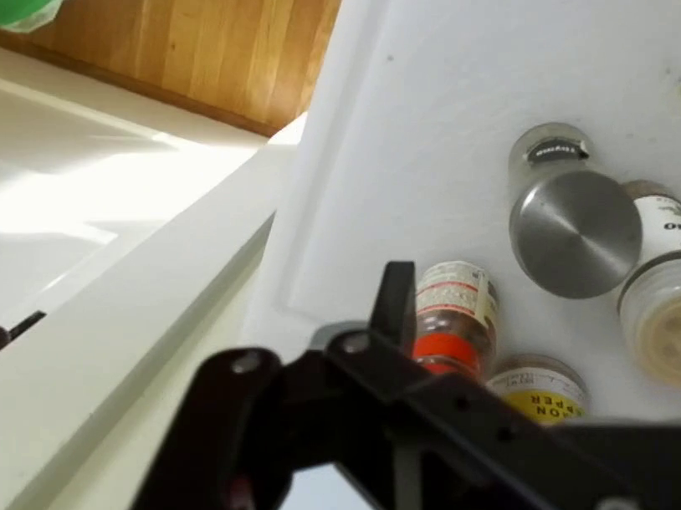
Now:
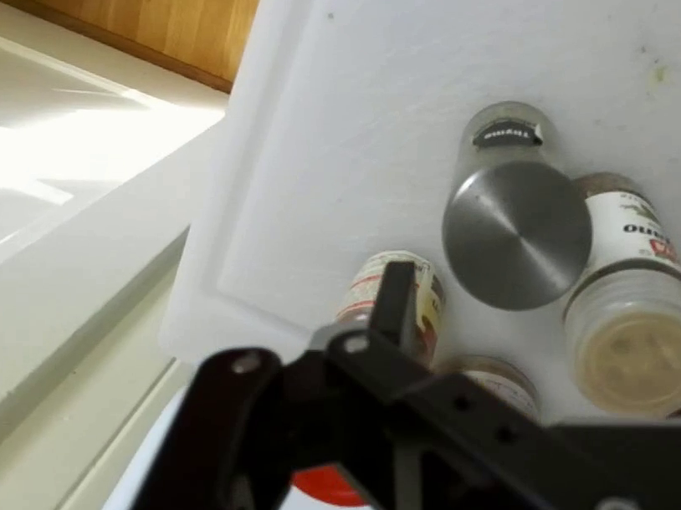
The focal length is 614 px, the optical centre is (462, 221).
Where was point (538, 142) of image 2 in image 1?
[584, 156]
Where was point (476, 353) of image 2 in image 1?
[528, 353]
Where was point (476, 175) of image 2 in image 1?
[539, 186]
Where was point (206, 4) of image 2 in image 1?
[227, 48]
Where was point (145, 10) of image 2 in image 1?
[170, 57]
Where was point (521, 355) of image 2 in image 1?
[570, 353]
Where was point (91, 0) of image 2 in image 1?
[118, 51]
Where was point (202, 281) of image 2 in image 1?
[276, 300]
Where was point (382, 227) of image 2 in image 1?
[439, 241]
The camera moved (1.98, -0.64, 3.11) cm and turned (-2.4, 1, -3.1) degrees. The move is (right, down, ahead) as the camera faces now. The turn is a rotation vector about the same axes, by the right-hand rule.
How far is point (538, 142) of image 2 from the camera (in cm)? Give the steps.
Same point in image 1: (584, 156)
Lens distortion: small
With the camera's turn undone = (584, 156) rotated by (2.4, -1, 3.1) degrees = (578, 137)
Disparity in x = 578 - 538 = 40 px
Pixels from centre = 578 - 462 = 116 px
Depth = (focal length · move right - pixels from centre · move ahead) / disparity = (614 · 1.98 - 116 · 3.11) / 40 = (1215.72 - 360.76) / 40 = 854.96 / 40 = 21.4 cm
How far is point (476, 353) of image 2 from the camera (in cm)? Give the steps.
Same point in image 1: (528, 353)
Lens distortion: small
With the camera's turn undone = (528, 353) rotated by (2.4, -1, 3.1) degrees = (510, 329)
Disparity in x = 510 - 476 = 34 px
Pixels from centre = 510 - 462 = 48 px
Depth = (focal length · move right - pixels from centre · move ahead) / disparity = (614 · 1.98 - 48 · 3.11) / 34 = (1215.72 - 149.28) / 34 = 1066.44 / 34 = 31.4 cm
